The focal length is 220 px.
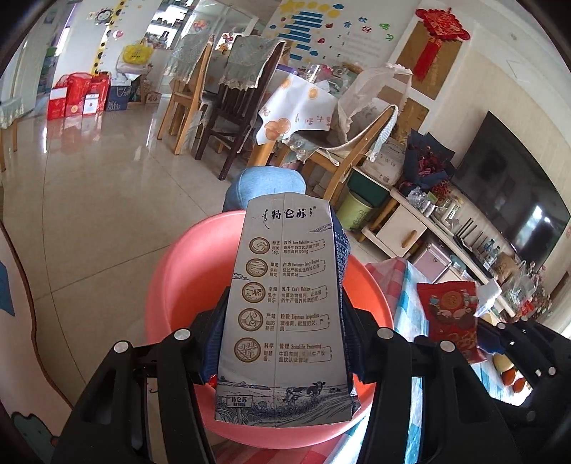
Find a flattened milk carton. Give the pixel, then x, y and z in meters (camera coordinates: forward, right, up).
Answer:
[286,307], at (0.097, 0.000, -0.032)

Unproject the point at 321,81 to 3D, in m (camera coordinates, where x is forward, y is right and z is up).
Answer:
(1.077, 0.205, 0.937)

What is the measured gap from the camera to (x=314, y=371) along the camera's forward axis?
0.077m

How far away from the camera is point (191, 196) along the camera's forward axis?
43.19 inches

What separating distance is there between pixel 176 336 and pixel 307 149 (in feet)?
4.309

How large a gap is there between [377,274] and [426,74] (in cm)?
169.7

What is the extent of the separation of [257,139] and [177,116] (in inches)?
38.87

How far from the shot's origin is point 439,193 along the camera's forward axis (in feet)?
4.201

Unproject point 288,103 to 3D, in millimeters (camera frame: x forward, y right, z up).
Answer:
(1006, 10, 699)

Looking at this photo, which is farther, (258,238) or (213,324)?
(258,238)

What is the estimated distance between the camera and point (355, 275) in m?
0.238

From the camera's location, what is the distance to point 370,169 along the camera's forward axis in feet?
4.722

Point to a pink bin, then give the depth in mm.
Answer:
(178, 286), 162 mm

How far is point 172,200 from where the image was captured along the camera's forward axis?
1002 mm

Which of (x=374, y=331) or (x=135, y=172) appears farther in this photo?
(x=135, y=172)

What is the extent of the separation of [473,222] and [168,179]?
2.154 m

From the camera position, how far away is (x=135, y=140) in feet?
4.334

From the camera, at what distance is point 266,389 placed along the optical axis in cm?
7.2

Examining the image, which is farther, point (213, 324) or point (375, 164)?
point (375, 164)
